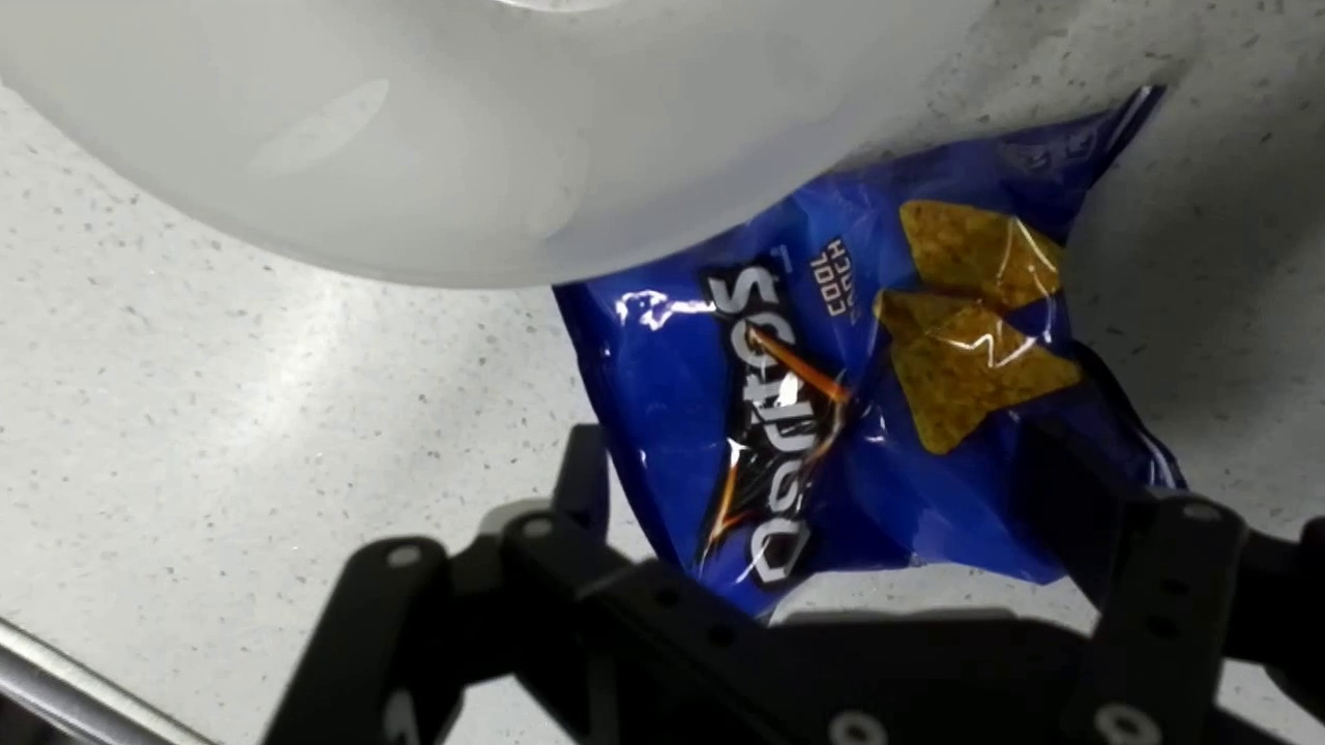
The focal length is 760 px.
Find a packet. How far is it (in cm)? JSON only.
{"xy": [825, 358], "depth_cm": 18.5}
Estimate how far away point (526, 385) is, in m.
0.24
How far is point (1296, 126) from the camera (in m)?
0.18
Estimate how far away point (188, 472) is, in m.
0.27
